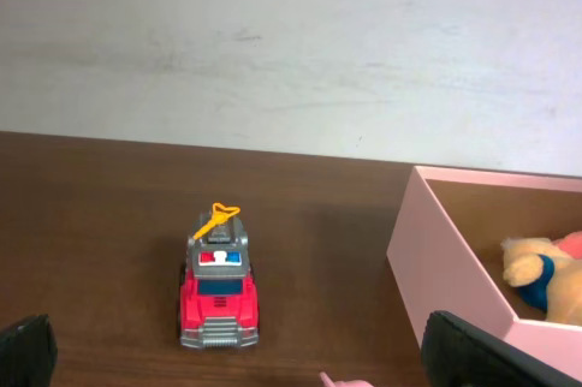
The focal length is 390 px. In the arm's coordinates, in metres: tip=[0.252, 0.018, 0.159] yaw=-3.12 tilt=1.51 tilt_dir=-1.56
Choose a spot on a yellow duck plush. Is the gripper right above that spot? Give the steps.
Yellow duck plush: at (572, 286)
Going straight down, the gripper lands: below the image
Error right in the image ≈ 0.268 m
Error up in the image ≈ 0.162 m
Image right, in the arm's axes = (cos(yaw), sin(yaw)) = (cos(-3.12), sin(-3.12)) = (-1.000, -0.022)
Image up, in the arm's axes = (-sin(yaw), cos(yaw)) = (0.022, -1.000)
Move = error right × image right + error up × image up = 0.268 × (-1.000, -0.022) + 0.162 × (0.022, -1.000) = (-0.264, -0.168) m
New position = tip + move = (0.252, 0.018) + (-0.264, -0.168) = (-0.012, -0.150) m
Distance to move = √((-0.264)² + (-0.168)²) = 0.313 m
Lined up (within 0.02 m)? 0.313 ≥ 0.02, so no
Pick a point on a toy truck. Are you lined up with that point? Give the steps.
Toy truck: at (218, 317)
Going straight down, the gripper lands: below the image
Error right in the image ≈ -0.008 m
Error up in the image ≈ 0.133 m
Image right, in the arm's axes = (cos(yaw), sin(yaw)) = (cos(-3.12), sin(-3.12)) = (-1.000, -0.022)
Image up, in the arm's axes = (-sin(yaw), cos(yaw)) = (0.022, -1.000)
Move = error right × image right + error up × image up = -0.008 × (-1.000, -0.022) + 0.133 × (0.022, -1.000) = (0.011, -0.133) m
New position = tip + move = (0.252, 0.018) + (0.011, -0.133) = (0.263, -0.115) m
Distance to move = √(0.011² + (-0.133)²) = 0.133 m
Lined up (within 0.02 m)? 0.133 ≥ 0.02, so no
